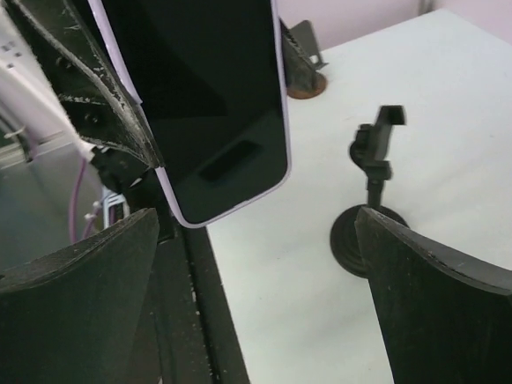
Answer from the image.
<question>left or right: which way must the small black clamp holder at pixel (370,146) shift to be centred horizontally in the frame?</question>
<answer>Left</answer>
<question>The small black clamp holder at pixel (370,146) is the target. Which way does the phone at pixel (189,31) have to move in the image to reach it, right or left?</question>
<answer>Right</answer>
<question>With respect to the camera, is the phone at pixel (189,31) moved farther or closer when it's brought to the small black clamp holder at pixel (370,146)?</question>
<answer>Farther</answer>
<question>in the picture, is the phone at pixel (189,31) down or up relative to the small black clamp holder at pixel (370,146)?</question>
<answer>Up</answer>
